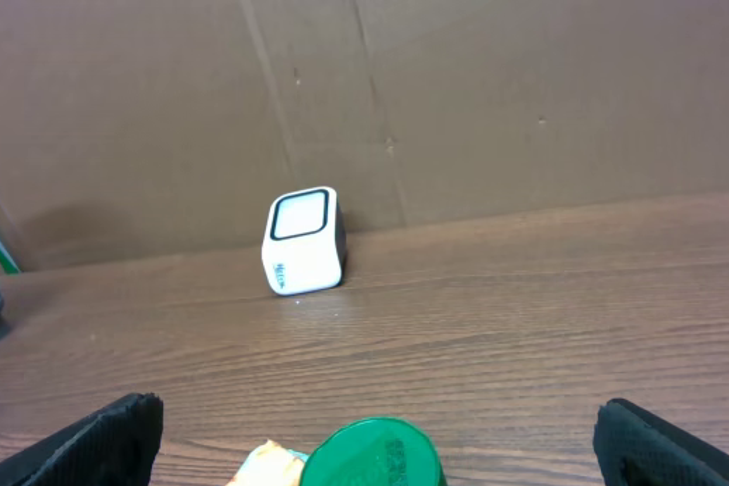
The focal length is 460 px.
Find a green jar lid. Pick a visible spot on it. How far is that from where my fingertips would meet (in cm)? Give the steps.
Where the fingertips would meet: pixel (379, 419), depth ≈ 9.5 cm
Green jar lid: pixel (373, 466), depth ≈ 20.4 cm
Forward = object depth - fingertip depth = 20.4 - 9.5 = 10.9 cm
Right of the fingertips ≈ -0.3 cm
Down from the fingertips ≈ 6.2 cm
Total distance = √(forward² + right² + down²) = √(10.9² + (-0.3)² + 6.2²) = 12.5 cm
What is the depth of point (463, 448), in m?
0.299
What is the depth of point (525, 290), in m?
0.441
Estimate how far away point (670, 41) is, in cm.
47.6
